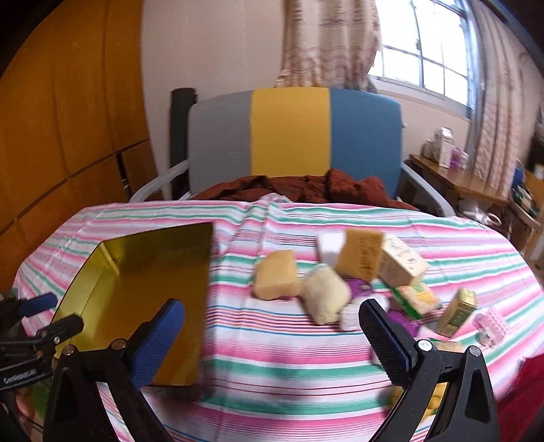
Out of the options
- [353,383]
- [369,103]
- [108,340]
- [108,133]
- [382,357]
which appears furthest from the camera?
[108,133]

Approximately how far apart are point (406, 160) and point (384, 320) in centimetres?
141.0

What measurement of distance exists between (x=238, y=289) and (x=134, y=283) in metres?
0.199

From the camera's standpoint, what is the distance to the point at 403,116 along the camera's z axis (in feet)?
3.057

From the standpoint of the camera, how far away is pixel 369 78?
0.799 meters

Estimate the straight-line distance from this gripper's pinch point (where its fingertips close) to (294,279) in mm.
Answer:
127

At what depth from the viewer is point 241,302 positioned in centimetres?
28.0

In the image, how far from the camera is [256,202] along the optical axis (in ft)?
1.730

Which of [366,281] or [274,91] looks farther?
[274,91]

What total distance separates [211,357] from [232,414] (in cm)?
7.4

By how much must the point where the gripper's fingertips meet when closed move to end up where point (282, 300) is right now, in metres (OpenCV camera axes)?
(0.015, 0.050, 0.152)

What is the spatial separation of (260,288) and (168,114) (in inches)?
58.06

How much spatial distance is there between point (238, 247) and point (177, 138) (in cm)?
106.6

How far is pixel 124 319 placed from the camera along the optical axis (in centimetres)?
24.9

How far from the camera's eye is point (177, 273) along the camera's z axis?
0.333 metres

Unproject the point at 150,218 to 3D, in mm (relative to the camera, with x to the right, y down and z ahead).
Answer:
(-332, -55, 508)

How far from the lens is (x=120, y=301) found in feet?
0.910

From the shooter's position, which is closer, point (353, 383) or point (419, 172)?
point (353, 383)

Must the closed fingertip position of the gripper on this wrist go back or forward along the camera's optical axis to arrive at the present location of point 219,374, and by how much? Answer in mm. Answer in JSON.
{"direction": "forward", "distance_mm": 62}

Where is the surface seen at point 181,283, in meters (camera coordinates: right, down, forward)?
(-0.145, 0.073, 0.314)

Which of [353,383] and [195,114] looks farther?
[195,114]

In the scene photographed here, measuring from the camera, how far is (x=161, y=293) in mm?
296

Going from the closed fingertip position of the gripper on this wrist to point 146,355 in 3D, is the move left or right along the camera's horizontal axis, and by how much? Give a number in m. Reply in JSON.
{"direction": "left", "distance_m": 0.050}

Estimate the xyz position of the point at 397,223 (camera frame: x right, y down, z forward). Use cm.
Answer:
(29.6, -3.5, 42.9)

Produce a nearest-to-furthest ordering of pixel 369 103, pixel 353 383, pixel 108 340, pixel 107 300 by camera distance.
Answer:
pixel 353 383, pixel 108 340, pixel 107 300, pixel 369 103

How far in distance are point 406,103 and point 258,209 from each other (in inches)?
47.78

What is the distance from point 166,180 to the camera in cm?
89.3
